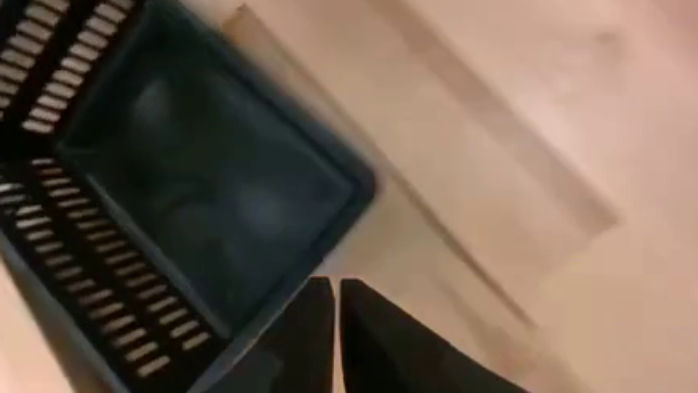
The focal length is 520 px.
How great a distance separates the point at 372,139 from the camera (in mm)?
196

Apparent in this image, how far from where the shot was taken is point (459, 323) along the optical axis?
0.618 ft

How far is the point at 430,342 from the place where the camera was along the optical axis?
0.250 feet

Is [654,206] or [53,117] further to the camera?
[53,117]

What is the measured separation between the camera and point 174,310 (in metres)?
0.206

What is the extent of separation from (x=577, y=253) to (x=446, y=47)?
0.273 feet

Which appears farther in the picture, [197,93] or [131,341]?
[197,93]

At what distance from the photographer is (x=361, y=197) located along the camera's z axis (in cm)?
19.1

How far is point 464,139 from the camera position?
188 millimetres

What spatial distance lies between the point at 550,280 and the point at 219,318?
0.127 meters

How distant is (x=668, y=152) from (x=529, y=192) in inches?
1.64

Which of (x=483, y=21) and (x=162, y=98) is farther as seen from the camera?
(x=162, y=98)

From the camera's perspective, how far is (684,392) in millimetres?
171

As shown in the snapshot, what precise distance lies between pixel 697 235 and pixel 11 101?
254 millimetres

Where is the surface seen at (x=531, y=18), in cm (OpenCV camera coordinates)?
(6.0, -6.0, 18.3)

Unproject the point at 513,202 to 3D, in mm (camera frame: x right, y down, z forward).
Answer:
(55, 2, 184)

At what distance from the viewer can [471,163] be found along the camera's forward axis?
18.8 centimetres

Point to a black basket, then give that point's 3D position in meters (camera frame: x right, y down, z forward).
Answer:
(149,189), at (-0.088, -0.003, 0.219)
